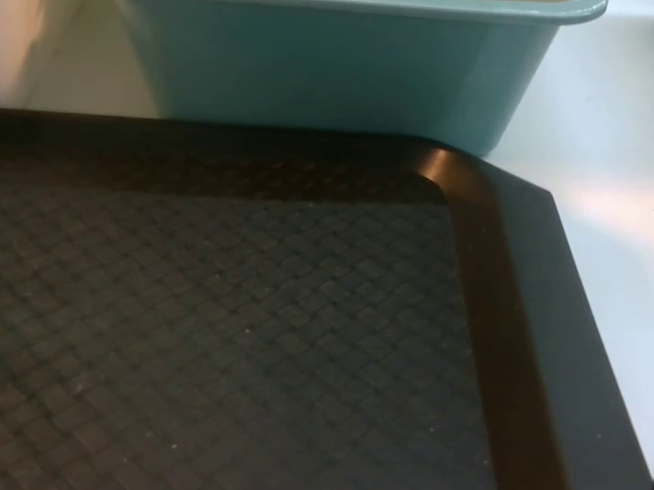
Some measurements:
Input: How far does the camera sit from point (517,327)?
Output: 28.7 centimetres
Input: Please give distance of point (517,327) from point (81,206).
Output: 19.2 centimetres
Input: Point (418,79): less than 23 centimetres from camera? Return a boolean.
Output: false
